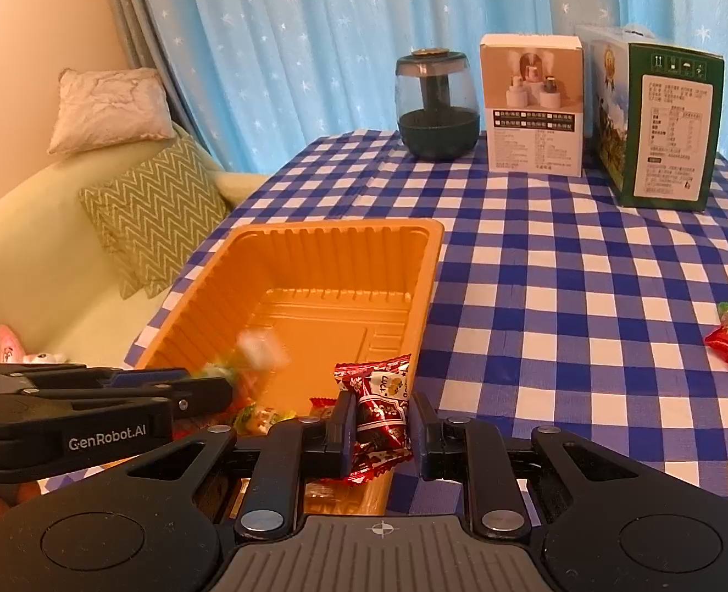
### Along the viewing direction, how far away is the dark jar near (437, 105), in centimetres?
56.0 cm

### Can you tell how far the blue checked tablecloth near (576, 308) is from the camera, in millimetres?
326 mm

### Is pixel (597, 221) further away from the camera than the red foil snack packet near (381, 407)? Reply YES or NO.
YES

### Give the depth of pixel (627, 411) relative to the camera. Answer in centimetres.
24.2 cm

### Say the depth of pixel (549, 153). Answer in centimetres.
49.0 cm

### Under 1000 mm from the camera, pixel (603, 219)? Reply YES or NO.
YES

